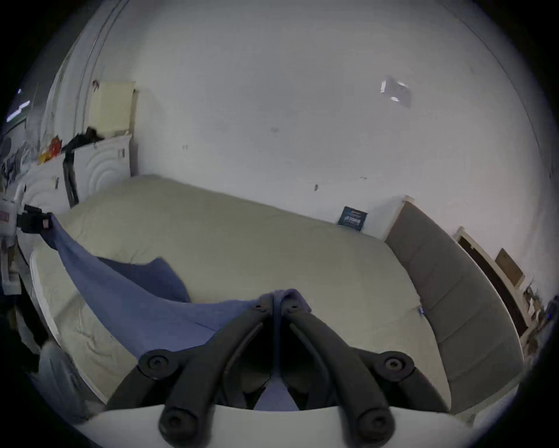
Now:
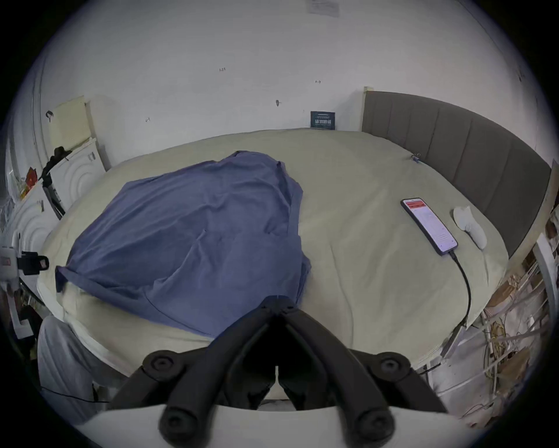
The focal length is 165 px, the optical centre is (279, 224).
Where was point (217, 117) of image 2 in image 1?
[253, 181]
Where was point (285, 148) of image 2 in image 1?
[304, 267]
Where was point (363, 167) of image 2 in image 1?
[363, 323]
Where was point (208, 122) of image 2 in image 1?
[243, 182]
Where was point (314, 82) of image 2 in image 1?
[358, 177]
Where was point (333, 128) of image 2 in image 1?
[359, 229]
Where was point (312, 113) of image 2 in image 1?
[345, 208]
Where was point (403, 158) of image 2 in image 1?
[406, 309]
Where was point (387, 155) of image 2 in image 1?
[393, 302]
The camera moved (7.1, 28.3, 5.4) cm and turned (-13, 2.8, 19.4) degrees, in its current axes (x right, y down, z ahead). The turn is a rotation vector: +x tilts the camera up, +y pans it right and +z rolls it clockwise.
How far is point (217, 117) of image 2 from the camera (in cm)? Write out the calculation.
Match in image 1: (253, 181)
Lens distortion: too large to triangulate
Estimated depth ~ 91.4 cm
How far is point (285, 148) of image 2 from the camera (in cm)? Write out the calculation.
Match in image 1: (304, 267)
Lens distortion: too large to triangulate
Estimated depth ~ 60.0 cm
